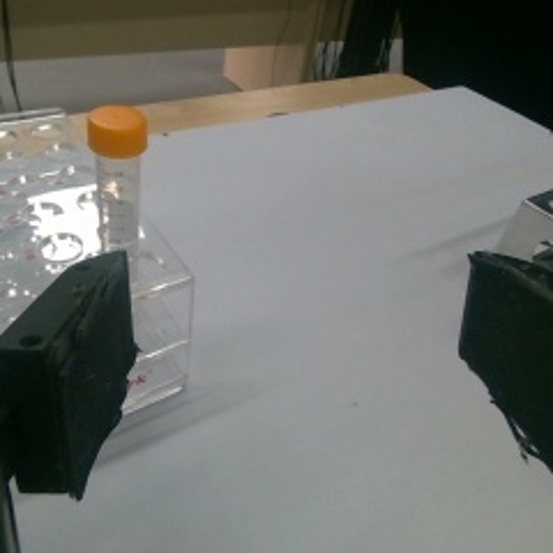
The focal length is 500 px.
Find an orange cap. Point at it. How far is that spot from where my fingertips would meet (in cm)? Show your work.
Where the fingertips would meet: at (290, 285), depth ≈ 11.2 cm
Orange cap: at (116, 120), depth ≈ 17.5 cm
Ahead = object depth − fingertip depth = 17.5 − 11.2 = 6.3 cm
Right of the fingertips ≈ -5.5 cm
Down from the fingertips ≈ -5.7 cm
Total distance = √(ahead² + right² + down²) = √(6.3² + (-5.5)² + (-5.7)²) = 10.1 cm
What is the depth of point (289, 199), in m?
0.374
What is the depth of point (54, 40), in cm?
138.0
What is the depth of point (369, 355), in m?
0.269
